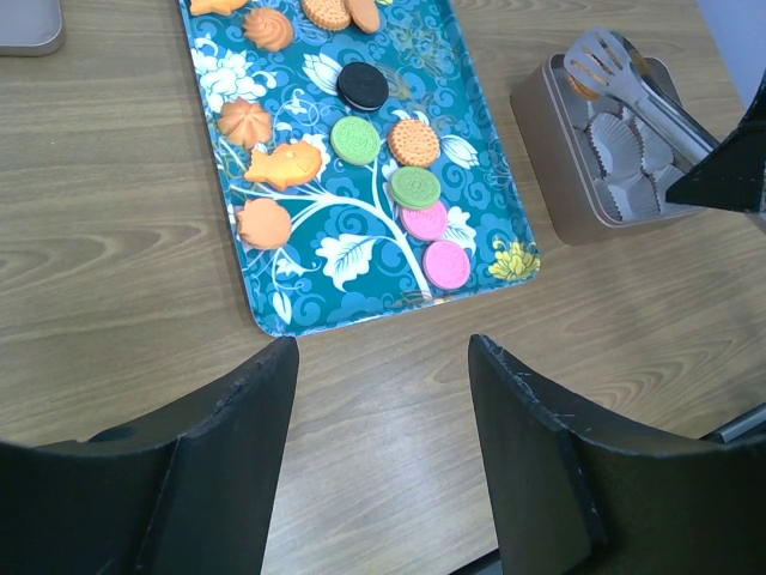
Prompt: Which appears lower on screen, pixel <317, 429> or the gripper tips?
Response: Pixel <317, 429> is lower in the picture.

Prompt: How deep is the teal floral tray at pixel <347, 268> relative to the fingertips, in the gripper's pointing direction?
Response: Estimated 17.1 cm.

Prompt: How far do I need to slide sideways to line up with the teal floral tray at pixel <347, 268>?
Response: Looks like 2.9 cm left.

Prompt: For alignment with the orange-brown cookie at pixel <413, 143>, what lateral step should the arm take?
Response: Should be 2.7 cm right.

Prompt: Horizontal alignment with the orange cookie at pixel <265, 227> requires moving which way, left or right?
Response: Confirmed: left.

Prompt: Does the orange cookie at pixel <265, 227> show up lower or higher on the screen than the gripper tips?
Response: In the photo, the orange cookie at pixel <265, 227> appears higher than the gripper tips.

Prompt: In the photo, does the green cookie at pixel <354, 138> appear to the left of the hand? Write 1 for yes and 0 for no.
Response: 1

